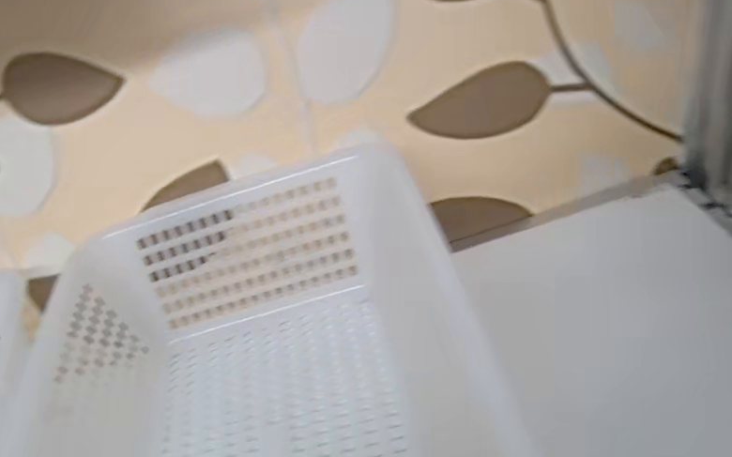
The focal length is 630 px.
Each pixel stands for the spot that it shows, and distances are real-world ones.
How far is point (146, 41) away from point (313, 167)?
0.145 meters

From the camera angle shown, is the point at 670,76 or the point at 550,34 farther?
the point at 670,76

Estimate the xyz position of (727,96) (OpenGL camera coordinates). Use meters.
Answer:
(0.265, 0.088, -0.536)

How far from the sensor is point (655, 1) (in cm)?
51.1

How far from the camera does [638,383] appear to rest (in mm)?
403

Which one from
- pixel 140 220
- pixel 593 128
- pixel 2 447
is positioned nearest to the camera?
pixel 2 447

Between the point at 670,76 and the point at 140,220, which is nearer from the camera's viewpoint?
the point at 140,220

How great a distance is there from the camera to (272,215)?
0.494 m

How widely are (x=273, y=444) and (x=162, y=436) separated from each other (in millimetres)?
88

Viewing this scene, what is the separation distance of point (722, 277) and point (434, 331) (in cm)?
21.8

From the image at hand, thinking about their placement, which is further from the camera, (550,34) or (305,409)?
(550,34)

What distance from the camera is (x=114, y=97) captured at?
449 mm

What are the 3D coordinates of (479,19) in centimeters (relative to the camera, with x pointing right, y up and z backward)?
(7.5, 13.5, -48.7)

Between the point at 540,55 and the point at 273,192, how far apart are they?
0.218 metres

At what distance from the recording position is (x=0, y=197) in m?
0.462

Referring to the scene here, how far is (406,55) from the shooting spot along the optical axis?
1.601 ft

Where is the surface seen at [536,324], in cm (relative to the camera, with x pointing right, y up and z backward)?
(11.5, -6.5, -45.7)

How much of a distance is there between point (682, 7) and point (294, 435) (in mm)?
401

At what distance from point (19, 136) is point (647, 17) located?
1.528 feet

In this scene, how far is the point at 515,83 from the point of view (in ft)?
1.700

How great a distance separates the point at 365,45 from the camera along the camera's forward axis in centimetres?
47.8

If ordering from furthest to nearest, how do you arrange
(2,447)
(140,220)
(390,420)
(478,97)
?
(478,97) > (140,220) > (390,420) > (2,447)

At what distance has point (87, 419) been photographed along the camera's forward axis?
0.366 meters
